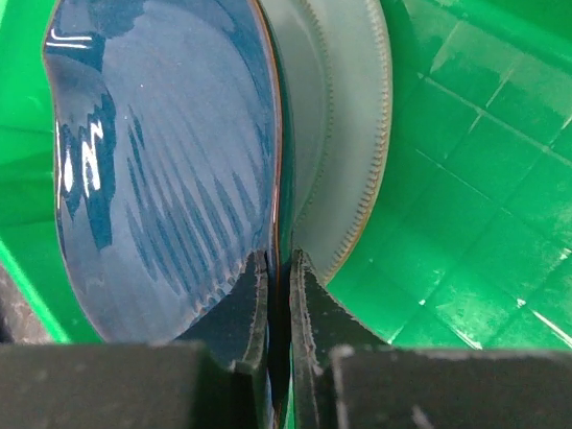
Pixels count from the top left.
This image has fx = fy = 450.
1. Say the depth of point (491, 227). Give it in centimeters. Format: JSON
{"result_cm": 17.2}
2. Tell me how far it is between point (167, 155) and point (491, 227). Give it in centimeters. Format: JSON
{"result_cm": 12.9}
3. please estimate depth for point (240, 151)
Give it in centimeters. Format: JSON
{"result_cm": 15.8}
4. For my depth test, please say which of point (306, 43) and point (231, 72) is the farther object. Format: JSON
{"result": "point (306, 43)"}
